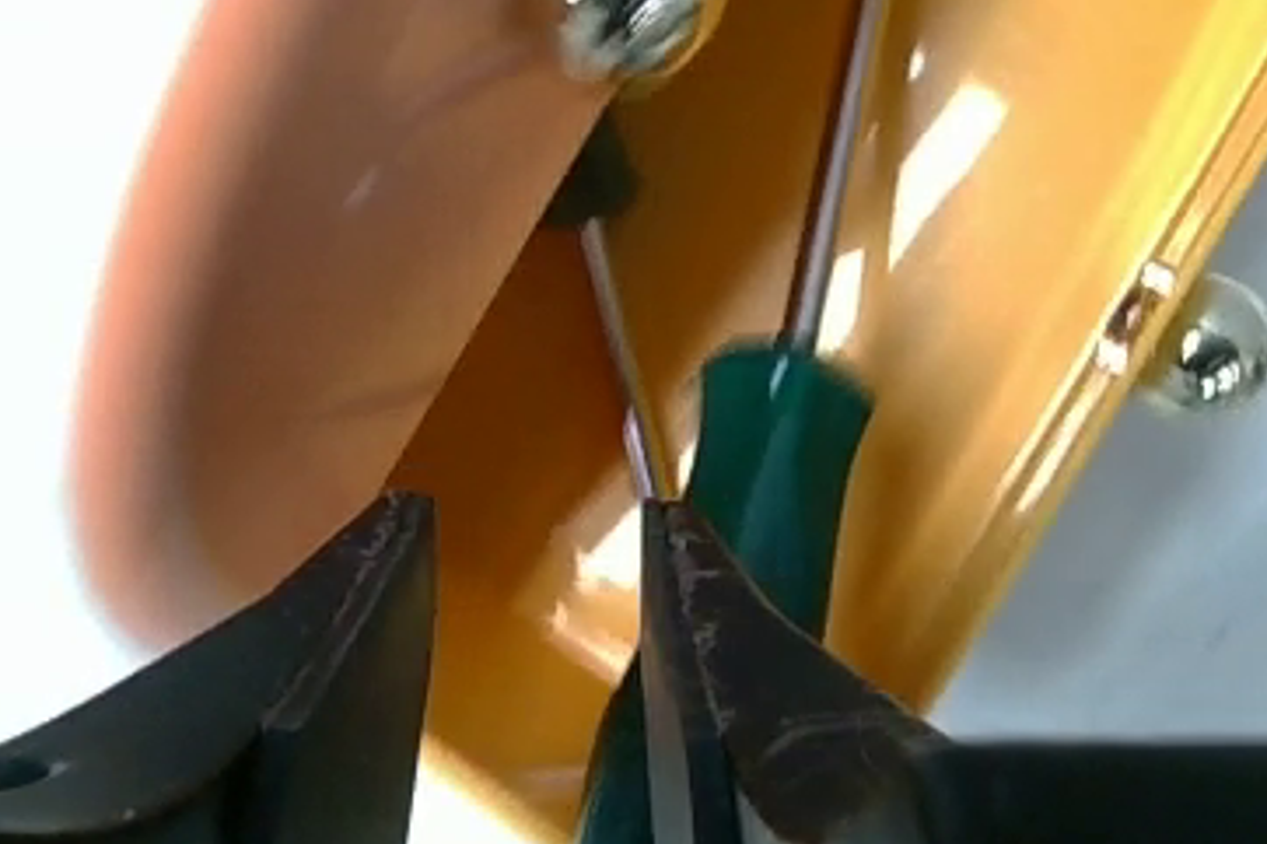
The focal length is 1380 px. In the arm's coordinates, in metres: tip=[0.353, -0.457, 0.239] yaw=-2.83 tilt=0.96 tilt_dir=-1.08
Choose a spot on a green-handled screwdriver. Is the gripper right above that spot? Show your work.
Green-handled screwdriver: pixel (785, 411)
Spot straight below the gripper: (762, 475)
Offset right in the image ≈ 0.023 m
Offset up in the image ≈ 0.013 m
Image right, in the arm's axes = (cos(yaw), sin(yaw)) = (cos(-2.83), sin(-2.83)) = (-0.952, -0.307)
Image up, in the arm's axes = (-sin(yaw), cos(yaw)) = (0.307, -0.952)
Move = offset right × image right + offset up × image up = 0.023 × (-0.952, -0.307) + 0.013 × (0.307, -0.952) = (-0.018, -0.019) m
Goal = tip + move = (0.353, -0.457) + (-0.018, -0.019) = (0.335, -0.476) m
Distance to move = √((-0.018)² + (-0.019)²) = 0.026 m
Lined up (within 0.02 m)? 0.026 ≥ 0.02, so no
